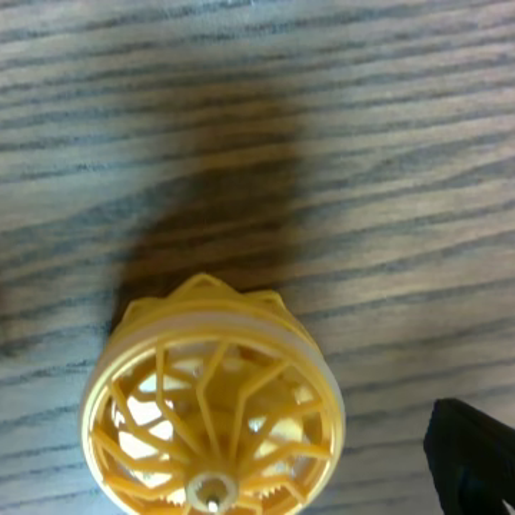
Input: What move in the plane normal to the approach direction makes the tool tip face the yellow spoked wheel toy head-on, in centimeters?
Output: The lateral and vertical move bringing the gripper in line with the yellow spoked wheel toy is 0.2 centimeters right and 1.2 centimeters up.
